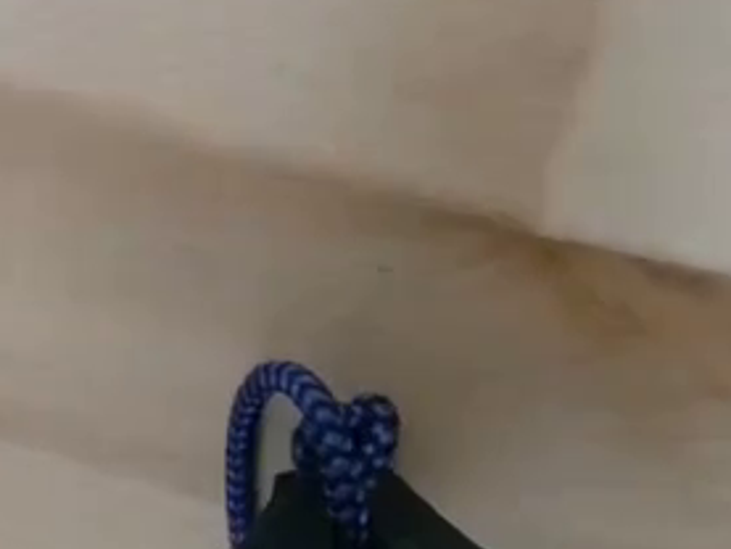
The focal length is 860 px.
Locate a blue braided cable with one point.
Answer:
[320,444]

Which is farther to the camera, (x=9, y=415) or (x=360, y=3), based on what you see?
(x=9, y=415)

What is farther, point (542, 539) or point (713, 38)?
point (542, 539)

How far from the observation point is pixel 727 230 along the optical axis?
9.3 cm

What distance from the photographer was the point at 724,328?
9.7 cm

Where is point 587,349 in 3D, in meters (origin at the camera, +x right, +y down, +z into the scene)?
(0.024, 0.009, 0.099)

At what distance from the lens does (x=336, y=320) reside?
0.102 m

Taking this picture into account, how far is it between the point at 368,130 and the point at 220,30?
0.019 meters

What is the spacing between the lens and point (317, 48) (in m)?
0.092

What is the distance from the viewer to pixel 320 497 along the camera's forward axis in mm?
95

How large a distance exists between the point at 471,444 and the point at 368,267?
2.5 centimetres

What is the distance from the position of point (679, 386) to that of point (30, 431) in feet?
0.271

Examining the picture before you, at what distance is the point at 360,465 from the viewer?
3.86 inches

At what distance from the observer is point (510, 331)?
0.100m

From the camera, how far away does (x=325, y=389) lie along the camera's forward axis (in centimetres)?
10.3

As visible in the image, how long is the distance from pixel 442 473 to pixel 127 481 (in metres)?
0.043

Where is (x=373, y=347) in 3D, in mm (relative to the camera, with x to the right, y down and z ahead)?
(1, 9, 102)
